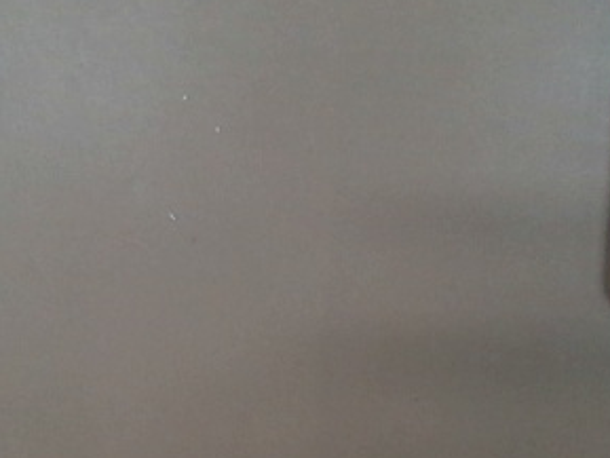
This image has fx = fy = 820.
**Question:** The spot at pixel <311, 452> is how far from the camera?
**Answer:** It's roughly 0.625 m from the lens.

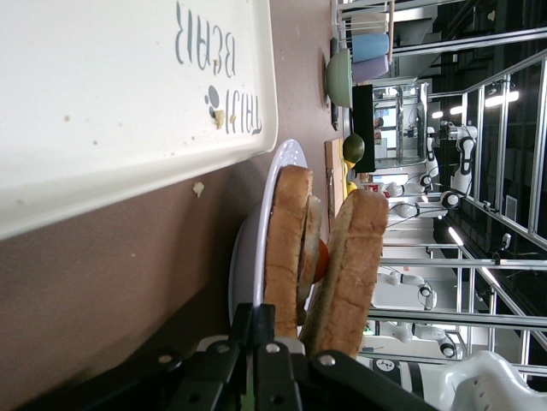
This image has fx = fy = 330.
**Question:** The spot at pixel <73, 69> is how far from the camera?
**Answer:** It's roughly 0.105 m from the lens.

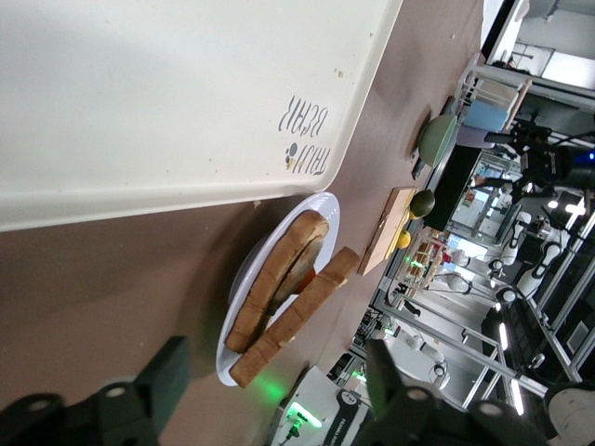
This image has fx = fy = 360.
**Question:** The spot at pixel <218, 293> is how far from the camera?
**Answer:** It's roughly 0.320 m from the lens.

